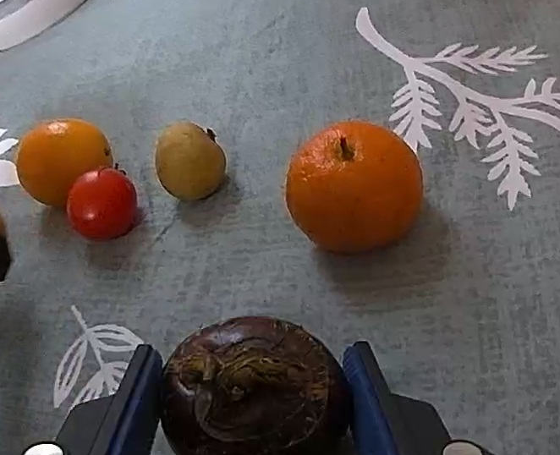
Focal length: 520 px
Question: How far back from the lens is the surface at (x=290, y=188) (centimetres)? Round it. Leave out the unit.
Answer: 15

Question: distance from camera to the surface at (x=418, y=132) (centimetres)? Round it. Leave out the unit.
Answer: 18

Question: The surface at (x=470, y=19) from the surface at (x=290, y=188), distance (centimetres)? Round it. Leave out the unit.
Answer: 14

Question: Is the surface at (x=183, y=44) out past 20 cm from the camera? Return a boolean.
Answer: true

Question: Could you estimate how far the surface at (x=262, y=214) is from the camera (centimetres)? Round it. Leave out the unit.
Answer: 18

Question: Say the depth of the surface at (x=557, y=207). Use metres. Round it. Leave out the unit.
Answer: 0.14

